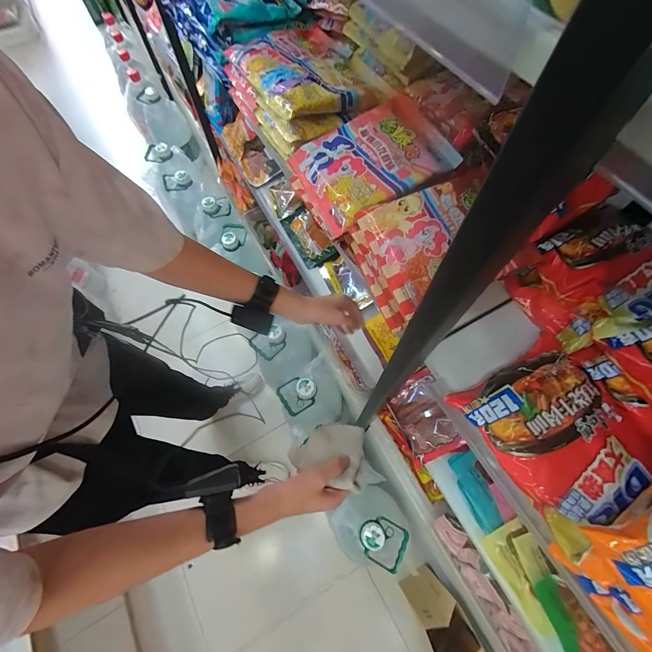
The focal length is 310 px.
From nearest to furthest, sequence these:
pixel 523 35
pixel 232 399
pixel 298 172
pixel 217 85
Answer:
pixel 523 35 < pixel 298 172 < pixel 217 85 < pixel 232 399

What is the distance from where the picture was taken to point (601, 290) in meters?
0.335

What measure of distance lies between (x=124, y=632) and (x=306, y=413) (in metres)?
0.906

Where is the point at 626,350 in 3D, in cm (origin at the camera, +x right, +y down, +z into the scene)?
(31.1, 2.5, 32.4)

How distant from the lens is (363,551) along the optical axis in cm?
85.2

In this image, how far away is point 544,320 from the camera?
391 mm

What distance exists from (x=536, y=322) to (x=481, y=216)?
28.6 centimetres

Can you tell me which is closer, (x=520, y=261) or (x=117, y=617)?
(x=520, y=261)

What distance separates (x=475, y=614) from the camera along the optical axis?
869 millimetres

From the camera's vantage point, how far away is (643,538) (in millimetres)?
233

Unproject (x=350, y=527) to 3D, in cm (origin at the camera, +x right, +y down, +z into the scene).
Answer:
(6.9, 56.8, 88.4)

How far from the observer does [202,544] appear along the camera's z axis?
1.273 ft

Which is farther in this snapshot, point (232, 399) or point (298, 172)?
point (232, 399)

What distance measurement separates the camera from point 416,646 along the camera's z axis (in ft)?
3.496

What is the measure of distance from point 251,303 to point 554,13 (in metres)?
0.453

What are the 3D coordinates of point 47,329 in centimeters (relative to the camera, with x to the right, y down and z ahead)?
(-27.0, 0.3, 30.4)

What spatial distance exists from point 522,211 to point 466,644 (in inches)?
46.74

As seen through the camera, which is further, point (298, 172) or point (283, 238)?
point (283, 238)

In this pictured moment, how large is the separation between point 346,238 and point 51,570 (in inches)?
19.52

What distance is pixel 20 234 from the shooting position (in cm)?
26.0

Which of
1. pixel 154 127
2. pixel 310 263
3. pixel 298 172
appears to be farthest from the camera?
pixel 154 127

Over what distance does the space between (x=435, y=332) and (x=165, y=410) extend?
0.984 m

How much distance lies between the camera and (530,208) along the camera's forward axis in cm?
17.5
